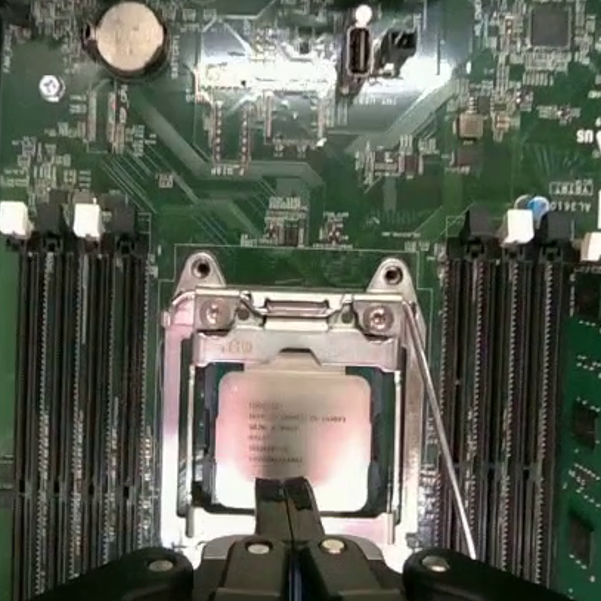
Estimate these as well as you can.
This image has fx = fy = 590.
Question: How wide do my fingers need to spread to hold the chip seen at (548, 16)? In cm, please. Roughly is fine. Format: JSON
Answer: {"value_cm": 1}

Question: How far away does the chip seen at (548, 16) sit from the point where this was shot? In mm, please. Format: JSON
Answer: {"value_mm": 170}

